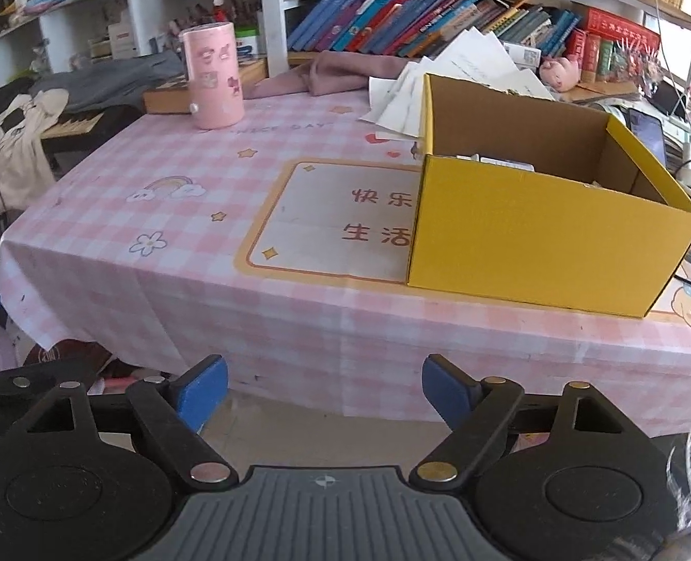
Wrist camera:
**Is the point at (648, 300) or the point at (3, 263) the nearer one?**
point at (648, 300)

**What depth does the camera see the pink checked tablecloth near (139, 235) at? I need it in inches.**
14.2

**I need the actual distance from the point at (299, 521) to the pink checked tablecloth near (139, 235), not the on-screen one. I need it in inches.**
15.2

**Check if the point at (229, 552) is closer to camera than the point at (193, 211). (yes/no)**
yes

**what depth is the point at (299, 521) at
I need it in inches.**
1.9

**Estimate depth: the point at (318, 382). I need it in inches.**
15.2

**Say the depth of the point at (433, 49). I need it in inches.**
28.4

